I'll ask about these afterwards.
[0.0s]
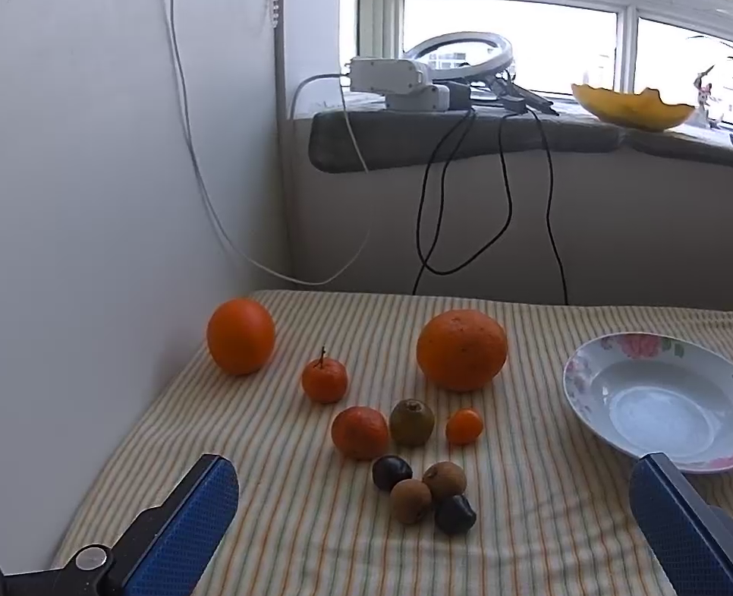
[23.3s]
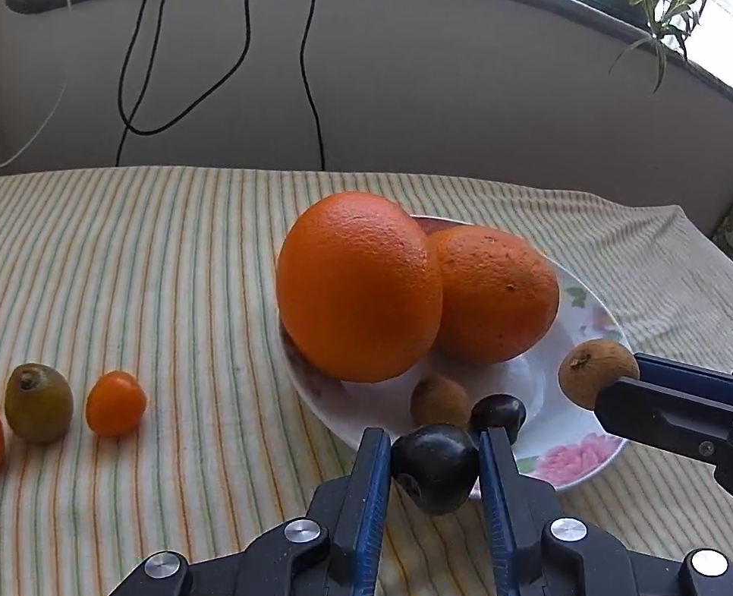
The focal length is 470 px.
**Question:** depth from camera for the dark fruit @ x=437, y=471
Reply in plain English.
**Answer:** Roughly 10.7 cm from the viewpoint.

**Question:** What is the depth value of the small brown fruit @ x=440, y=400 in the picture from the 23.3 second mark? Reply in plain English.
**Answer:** I'd say 18.3 cm.

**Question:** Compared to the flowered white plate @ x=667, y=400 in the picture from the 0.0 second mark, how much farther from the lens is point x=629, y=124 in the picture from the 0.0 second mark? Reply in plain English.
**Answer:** Just about 21.6 cm.

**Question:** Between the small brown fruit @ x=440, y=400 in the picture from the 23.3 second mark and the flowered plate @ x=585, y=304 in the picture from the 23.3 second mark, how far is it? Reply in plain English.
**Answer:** I'd say 12.0 cm.

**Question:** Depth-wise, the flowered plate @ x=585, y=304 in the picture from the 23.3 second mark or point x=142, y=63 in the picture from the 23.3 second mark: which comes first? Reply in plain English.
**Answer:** Pretty sure it's the flowered plate @ x=585, y=304 in the picture from the 23.3 second mark.

